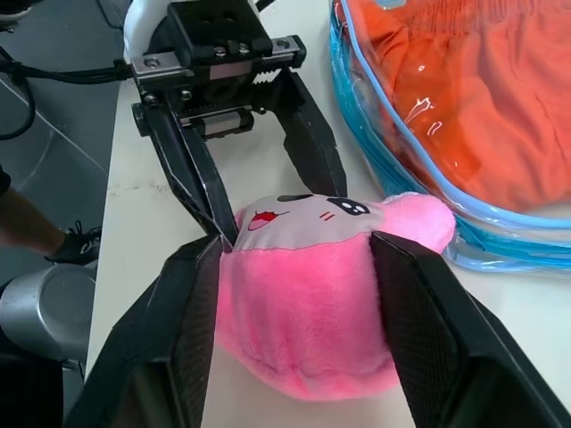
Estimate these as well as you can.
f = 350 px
Point 392,339 sits 8.6 cm from the camera.
Point 340,363 sits 8.9 cm from the camera.
Point 207,267 sits 8.7 cm from the camera.
Point 324,252 sits 9.2 cm from the camera.
Point 128,17 sits 14.6 cm from the camera.
Point 391,167 sits 18.2 cm from the camera.
